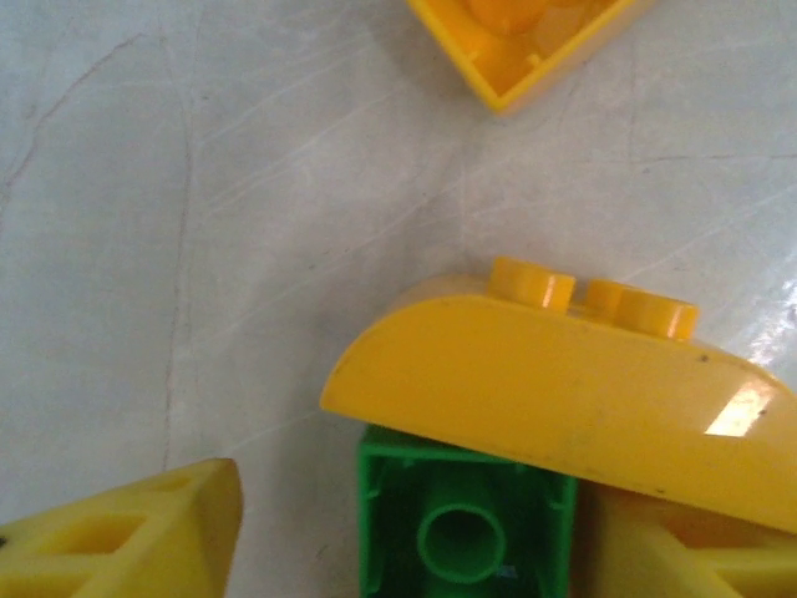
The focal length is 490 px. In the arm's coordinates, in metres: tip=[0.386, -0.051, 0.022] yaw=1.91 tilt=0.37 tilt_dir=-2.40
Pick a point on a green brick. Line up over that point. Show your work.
Green brick: pixel (467, 523)
Spot straight below the gripper: (395, 485)
Gap right in the image ≈ 0.014 m
Gap up in the image ≈ 0.003 m
Image right, in the arm's axes = (cos(yaw), sin(yaw)) = (cos(1.91), sin(1.91)) = (-0.333, 0.943)
Image up, in the arm's axes = (-sin(yaw), cos(yaw)) = (-0.943, -0.333)
Move = gap right × image right + gap up × image up = 0.014 × (-0.333, 0.943) + 0.003 × (-0.943, -0.333) = (-0.007, 0.012) m
Target = tip + move = (0.386, -0.051) + (-0.007, 0.012) = (0.379, -0.039) m
Length of the move = √((-0.007)² + 0.012²) = 0.014 m
Lined up to begin with (within 0.02 m)? 0.014 < 0.02, so yes
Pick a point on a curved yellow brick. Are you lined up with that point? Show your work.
Curved yellow brick: pixel (561, 386)
Spot straight below the gripper: (395, 485)
Gap right in the image ≈ 0.024 m
Gap up in the image ≈ 0.029 m
Image right, in the arm's axes = (cos(yaw), sin(yaw)) = (cos(1.91), sin(1.91)) = (-0.333, 0.943)
Image up, in the arm's axes = (-sin(yaw), cos(yaw)) = (-0.943, -0.333)
Move = gap right × image right + gap up × image up = 0.024 × (-0.333, 0.943) + 0.029 × (-0.943, -0.333) = (-0.035, 0.013) m
Target = tip + move = (0.386, -0.051) + (-0.035, 0.013) = (0.351, -0.038) m
Length of the move = √((-0.035)² + 0.013²) = 0.037 m
Lined up (within 0.02 m)? 0.037 ≥ 0.02, so no
